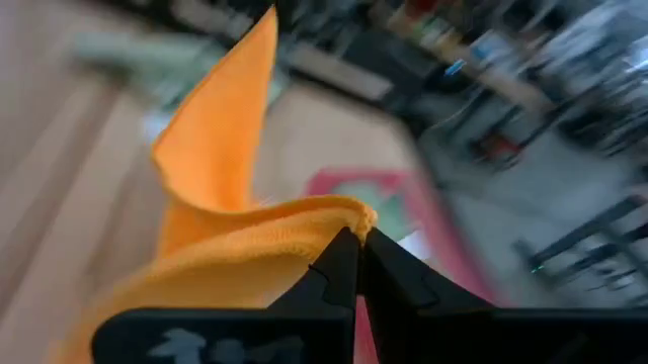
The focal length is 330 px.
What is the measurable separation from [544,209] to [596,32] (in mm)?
1906

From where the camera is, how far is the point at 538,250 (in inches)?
103.33

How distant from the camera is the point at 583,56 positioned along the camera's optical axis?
11.254 ft

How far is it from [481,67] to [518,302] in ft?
5.83

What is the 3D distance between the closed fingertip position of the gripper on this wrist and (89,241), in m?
0.28

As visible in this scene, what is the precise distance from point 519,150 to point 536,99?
68.2 centimetres

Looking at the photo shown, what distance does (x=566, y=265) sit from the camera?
2.61 meters

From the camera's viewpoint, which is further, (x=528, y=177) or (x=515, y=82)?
(x=528, y=177)

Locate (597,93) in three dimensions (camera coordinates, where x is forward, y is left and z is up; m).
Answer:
(3.590, -3.006, 0.993)

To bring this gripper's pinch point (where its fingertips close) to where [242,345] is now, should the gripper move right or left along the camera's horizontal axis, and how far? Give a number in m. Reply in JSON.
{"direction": "left", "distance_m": 0.020}

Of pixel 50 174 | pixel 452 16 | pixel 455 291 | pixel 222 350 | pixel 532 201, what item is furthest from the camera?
pixel 532 201

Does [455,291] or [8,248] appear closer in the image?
[455,291]

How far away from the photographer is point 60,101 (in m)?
0.37

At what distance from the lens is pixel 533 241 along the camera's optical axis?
268.8cm

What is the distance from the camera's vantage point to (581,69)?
11.458ft

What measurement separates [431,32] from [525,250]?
5.950 feet

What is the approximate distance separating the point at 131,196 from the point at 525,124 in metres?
4.18

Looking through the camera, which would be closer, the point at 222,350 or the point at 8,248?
the point at 222,350

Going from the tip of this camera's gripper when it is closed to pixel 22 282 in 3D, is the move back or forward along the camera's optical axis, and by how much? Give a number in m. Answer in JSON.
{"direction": "forward", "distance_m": 0.135}

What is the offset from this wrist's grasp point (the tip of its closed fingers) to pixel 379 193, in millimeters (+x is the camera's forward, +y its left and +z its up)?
(341, -62, 4)

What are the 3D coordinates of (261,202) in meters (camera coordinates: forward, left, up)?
(0.413, 0.081, -0.025)

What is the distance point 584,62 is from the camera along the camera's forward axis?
3.46m

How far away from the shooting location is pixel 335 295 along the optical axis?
0.06 meters

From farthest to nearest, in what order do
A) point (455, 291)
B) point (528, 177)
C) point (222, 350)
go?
point (528, 177)
point (455, 291)
point (222, 350)

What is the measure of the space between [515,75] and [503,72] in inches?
7.70

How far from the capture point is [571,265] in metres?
2.63

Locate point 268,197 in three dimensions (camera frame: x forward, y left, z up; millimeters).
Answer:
(424, 74, -19)
